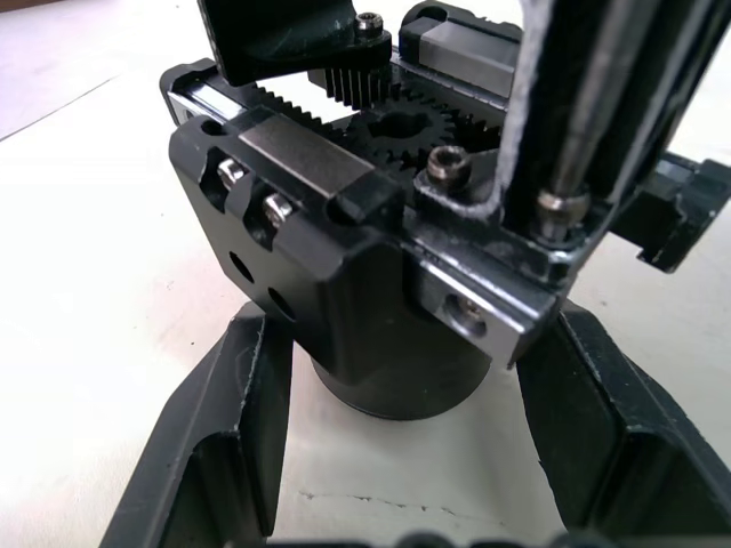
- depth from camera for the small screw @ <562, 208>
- I'd say 2.2 in.
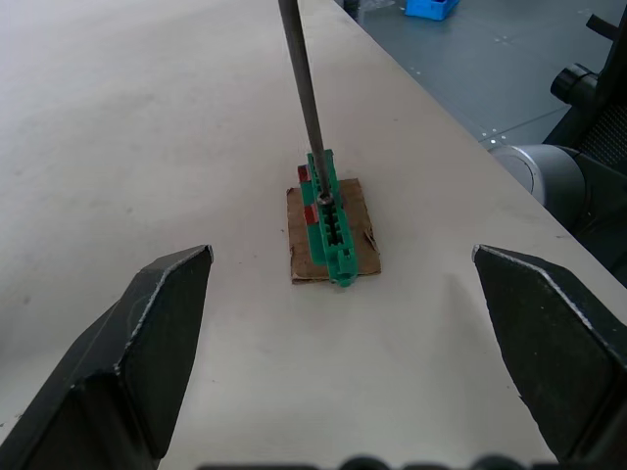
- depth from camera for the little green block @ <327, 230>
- I'd say 4.5 in.
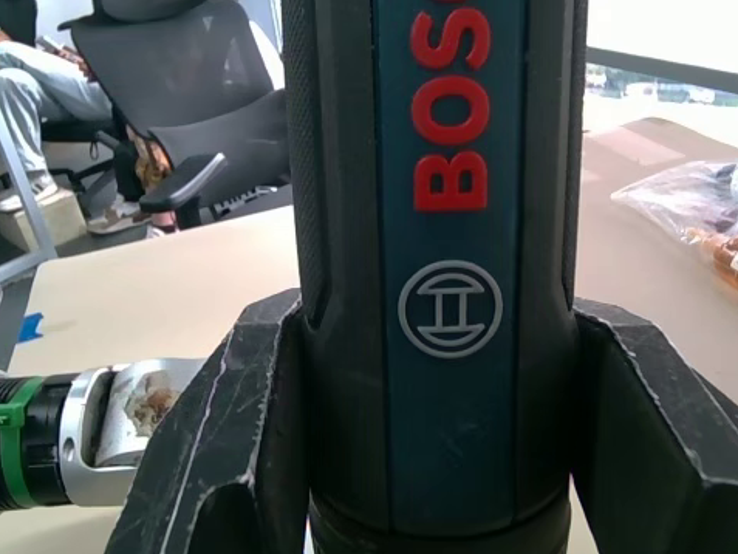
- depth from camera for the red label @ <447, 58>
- I'd say 2.3 in.
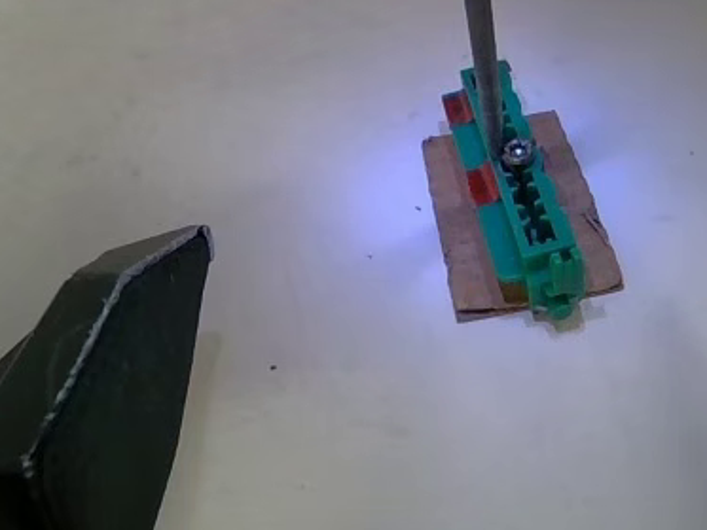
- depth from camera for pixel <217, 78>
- I'd say 7.0 in.
